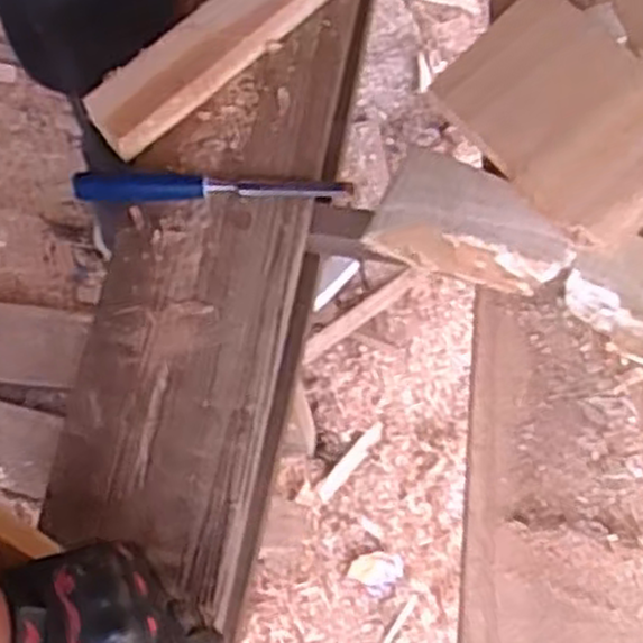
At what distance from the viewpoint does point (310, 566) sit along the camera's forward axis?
1.325m

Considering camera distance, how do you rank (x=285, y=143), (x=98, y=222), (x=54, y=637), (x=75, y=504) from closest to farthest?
(x=54, y=637)
(x=75, y=504)
(x=285, y=143)
(x=98, y=222)

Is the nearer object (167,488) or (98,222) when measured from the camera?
(167,488)

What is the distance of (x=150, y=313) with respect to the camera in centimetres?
71.2

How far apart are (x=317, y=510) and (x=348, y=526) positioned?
58mm

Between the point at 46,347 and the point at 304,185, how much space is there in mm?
700

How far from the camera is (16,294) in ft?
4.596

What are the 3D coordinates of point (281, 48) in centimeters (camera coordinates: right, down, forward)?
(-3.5, -23.3, 77.4)

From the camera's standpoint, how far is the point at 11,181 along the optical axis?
144.3 cm

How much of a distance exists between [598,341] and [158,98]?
1.311 feet

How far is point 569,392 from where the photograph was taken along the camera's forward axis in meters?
0.684

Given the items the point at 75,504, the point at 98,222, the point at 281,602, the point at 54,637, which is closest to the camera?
the point at 54,637

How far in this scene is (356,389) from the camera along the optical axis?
1.361m

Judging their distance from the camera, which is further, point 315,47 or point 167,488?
point 315,47

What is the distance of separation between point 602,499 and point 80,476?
0.398 meters

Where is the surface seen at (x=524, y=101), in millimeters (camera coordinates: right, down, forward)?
(158, -171, 703)

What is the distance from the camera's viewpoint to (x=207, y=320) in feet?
2.324

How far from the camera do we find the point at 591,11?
74.1 cm

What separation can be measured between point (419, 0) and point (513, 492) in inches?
42.24

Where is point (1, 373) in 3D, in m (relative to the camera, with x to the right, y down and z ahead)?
(-0.473, 0.077, 1.309)

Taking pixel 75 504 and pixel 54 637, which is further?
pixel 75 504

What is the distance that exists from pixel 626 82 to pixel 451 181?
0.510ft

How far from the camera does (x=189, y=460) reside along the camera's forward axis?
26.88 inches
